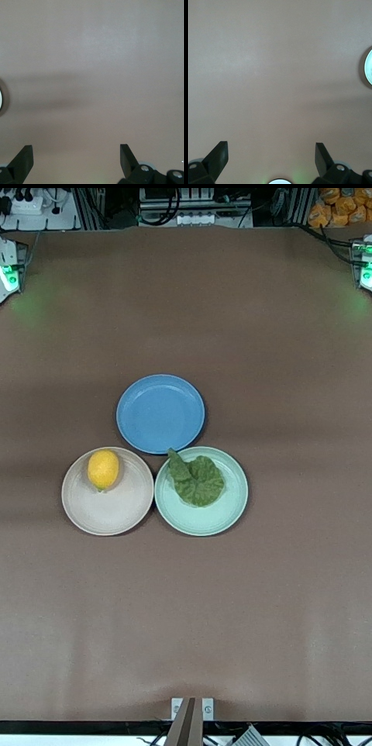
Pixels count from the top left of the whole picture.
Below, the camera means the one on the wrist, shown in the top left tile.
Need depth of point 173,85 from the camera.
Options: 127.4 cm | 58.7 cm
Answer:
58.7 cm
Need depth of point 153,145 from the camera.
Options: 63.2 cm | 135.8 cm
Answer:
63.2 cm
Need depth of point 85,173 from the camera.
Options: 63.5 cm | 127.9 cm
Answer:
63.5 cm
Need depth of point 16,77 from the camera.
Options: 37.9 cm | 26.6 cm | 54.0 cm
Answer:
54.0 cm
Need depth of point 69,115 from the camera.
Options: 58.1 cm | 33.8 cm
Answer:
58.1 cm
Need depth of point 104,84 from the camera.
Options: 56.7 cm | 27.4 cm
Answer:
56.7 cm
